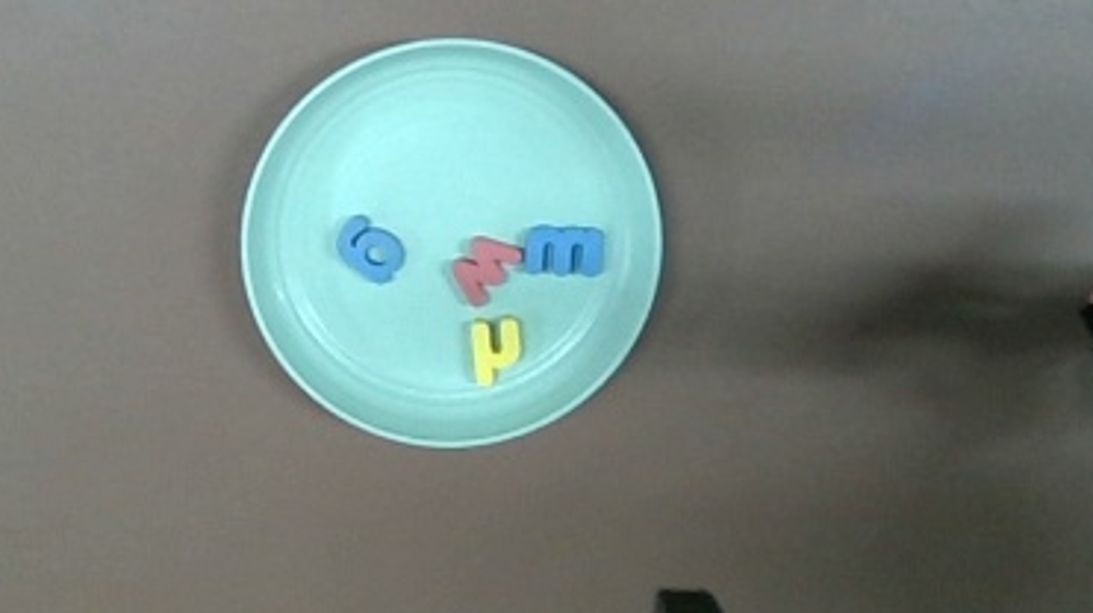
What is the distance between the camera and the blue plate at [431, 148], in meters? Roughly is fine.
About 0.56 m.
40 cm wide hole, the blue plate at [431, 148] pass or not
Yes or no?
Yes.
